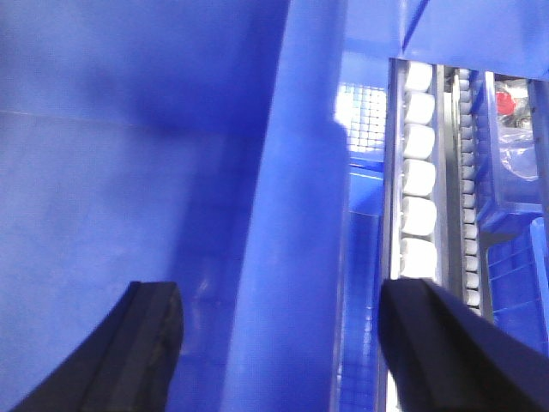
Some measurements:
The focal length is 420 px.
Prompt: Figure out whether pixel <259, 383> or pixel <404, 42> is nearer the camera.
Response: pixel <259, 383>

Prompt: Measure how far pixel <176, 128> and pixel <259, 383> are from each other. Use centimetres. Just the number.
Response: 23.4

Prompt: How far is pixel <44, 342> from where the picture was taken (centimetres)? Just the number.
Response: 25.5

Prompt: Is pixel <383, 199> nearer the camera than pixel <176, 128> is? (yes/no)
Response: no

Prompt: Pixel <422, 212> or pixel <304, 364>: which one is nearer the camera?
Response: pixel <304, 364>

Prompt: How far does pixel <422, 212> sit from pixel <383, 199> (centimetres)? Just the number.
Response: 5.5

Prompt: what's the real distance pixel <304, 364> to pixel <44, 342>
Use centimetres. Just the number.
Response: 20.3

